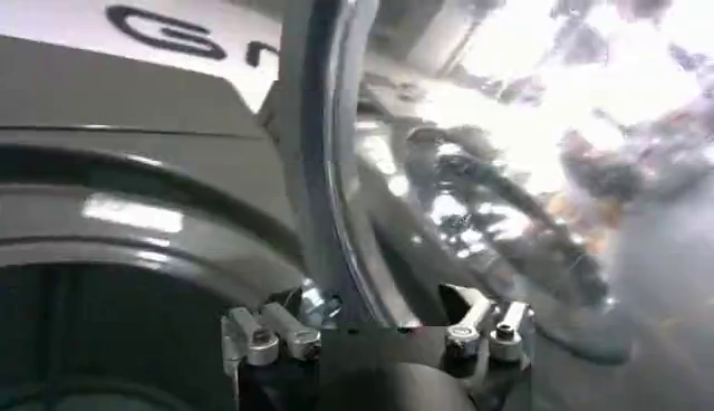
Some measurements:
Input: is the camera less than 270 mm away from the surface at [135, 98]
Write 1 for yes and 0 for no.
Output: 0
